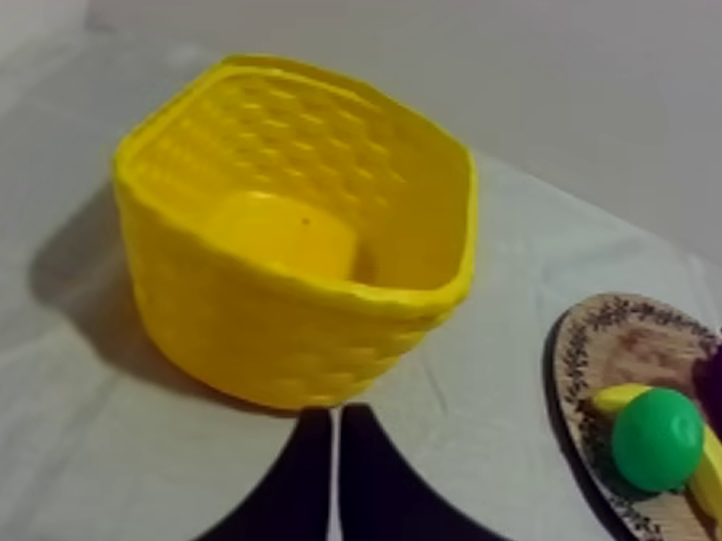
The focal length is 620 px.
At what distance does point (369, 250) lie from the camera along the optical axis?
18.82 inches

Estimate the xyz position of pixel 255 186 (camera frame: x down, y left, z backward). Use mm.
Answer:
(-68, 84, -490)

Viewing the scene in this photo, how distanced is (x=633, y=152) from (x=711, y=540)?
0.461m

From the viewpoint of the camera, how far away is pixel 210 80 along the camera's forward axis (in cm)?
39.9

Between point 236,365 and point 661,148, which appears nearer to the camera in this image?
point 236,365

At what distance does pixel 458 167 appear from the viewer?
421 mm

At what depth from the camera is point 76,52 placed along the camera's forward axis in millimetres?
614

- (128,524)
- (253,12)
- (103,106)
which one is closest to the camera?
(128,524)

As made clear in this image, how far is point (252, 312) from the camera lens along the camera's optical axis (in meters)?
0.292

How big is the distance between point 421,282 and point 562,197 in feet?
1.279

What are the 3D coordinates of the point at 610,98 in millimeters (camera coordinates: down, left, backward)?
(-196, -287, -649)

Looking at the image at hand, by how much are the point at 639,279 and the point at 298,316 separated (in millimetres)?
462

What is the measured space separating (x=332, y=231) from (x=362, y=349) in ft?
0.622

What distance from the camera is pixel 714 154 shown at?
0.657 meters

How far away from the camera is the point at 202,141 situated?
16.44 inches

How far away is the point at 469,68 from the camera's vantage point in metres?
0.661

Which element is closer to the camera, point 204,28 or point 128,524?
point 128,524

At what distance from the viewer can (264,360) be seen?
1.031 feet

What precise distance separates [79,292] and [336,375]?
0.173 metres

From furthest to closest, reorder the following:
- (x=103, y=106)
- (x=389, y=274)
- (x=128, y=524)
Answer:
(x=103, y=106), (x=389, y=274), (x=128, y=524)

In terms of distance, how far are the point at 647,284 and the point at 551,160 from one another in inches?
7.41

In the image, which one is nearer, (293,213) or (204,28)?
(293,213)

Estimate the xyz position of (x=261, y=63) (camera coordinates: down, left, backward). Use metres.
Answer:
(-0.154, 0.072, -0.438)
